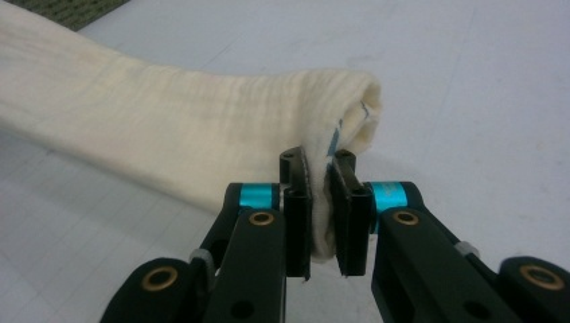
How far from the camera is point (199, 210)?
0.17m

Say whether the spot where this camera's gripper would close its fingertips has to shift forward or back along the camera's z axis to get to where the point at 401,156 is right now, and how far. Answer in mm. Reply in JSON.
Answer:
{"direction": "forward", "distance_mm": 62}

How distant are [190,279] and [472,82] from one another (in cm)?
22.6

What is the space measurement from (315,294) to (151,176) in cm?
11.3

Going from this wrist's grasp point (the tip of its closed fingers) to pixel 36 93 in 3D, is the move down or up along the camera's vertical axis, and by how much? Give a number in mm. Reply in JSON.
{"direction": "up", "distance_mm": 50}

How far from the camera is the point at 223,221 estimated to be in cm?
7.7

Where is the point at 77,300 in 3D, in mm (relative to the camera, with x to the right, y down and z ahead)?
(-107, 72, 150)

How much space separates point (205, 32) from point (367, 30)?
17.6cm

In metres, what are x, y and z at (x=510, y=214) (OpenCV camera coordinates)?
(0.111, 0.026, 0.142)

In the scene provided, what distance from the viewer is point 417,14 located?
272mm

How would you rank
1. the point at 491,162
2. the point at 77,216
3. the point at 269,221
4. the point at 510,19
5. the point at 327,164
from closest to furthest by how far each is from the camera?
the point at 269,221
the point at 327,164
the point at 491,162
the point at 77,216
the point at 510,19

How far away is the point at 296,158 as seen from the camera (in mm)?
100

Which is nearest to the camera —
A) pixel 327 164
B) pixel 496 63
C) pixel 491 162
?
pixel 327 164

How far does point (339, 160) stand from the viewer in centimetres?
9.8

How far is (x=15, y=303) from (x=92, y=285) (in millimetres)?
42

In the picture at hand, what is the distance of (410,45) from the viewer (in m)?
0.24

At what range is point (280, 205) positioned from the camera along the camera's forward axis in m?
0.08

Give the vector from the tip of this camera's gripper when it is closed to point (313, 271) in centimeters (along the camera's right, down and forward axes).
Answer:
(0.5, 4.4, 2.8)

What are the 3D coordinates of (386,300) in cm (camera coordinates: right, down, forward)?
(2.5, 3.4, 7.1)

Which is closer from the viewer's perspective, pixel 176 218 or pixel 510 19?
pixel 176 218

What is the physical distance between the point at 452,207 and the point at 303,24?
0.754ft

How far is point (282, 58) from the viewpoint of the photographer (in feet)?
0.86

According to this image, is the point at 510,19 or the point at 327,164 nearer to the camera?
the point at 327,164

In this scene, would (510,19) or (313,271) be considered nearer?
(313,271)

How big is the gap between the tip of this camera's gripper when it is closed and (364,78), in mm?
52

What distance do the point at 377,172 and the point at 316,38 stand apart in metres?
0.16

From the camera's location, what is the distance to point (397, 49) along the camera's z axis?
0.24 meters
